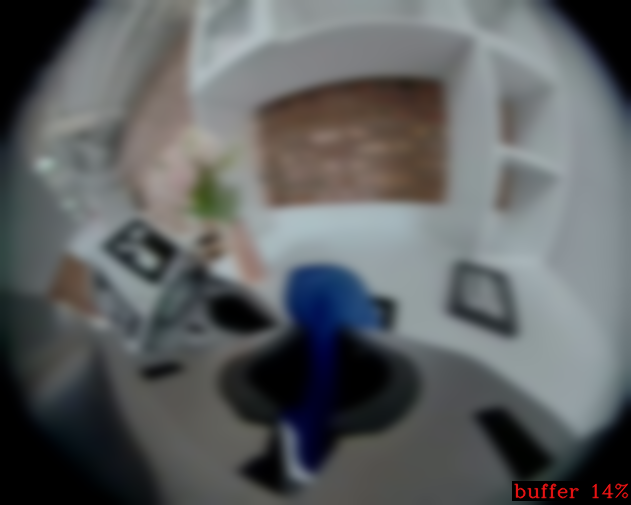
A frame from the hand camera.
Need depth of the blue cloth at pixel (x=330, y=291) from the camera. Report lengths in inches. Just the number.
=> 4.3
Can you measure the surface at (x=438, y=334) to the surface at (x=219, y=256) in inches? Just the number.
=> 40.9
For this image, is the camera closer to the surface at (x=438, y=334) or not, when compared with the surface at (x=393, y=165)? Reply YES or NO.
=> YES
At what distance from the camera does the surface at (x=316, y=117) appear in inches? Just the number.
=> 17.6
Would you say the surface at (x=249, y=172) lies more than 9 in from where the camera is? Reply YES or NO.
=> YES
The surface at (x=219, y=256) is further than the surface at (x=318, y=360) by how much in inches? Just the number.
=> 28.6
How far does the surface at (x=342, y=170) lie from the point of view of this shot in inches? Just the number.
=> 20.8
